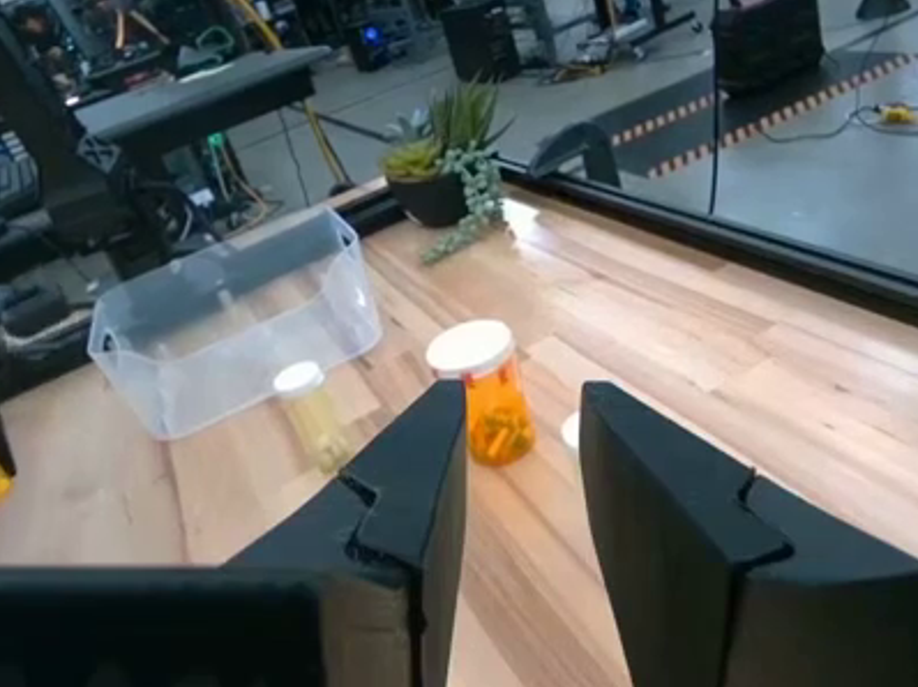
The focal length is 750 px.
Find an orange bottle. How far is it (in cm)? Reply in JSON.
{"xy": [473, 349], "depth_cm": 38.7}
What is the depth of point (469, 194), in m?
0.70
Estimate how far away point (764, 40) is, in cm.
340.8
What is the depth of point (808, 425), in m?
0.36
